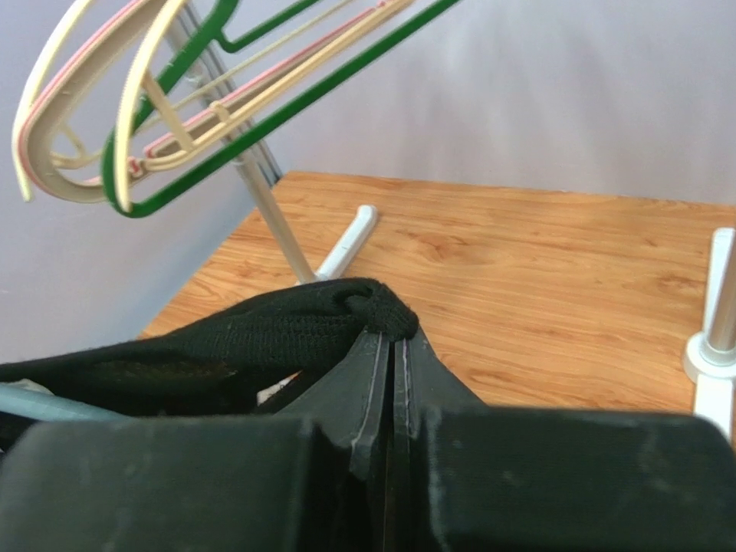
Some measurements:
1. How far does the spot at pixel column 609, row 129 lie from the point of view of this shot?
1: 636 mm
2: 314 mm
1: 636 mm
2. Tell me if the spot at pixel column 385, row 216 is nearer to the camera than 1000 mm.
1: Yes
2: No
1: Yes
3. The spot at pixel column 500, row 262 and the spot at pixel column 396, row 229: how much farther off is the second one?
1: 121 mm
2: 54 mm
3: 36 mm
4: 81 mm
1: 121 mm
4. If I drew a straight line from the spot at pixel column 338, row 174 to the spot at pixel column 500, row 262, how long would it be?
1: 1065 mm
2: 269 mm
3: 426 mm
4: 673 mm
3: 426 mm
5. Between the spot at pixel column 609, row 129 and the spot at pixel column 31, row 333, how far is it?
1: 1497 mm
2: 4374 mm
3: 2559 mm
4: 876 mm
4: 876 mm
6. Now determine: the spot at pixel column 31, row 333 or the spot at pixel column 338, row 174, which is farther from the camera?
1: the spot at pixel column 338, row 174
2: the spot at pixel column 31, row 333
1: the spot at pixel column 338, row 174
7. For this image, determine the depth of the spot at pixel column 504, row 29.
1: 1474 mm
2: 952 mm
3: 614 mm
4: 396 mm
3: 614 mm
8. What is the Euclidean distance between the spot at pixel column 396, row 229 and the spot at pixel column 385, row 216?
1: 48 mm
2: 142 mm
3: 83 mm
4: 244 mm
1: 48 mm
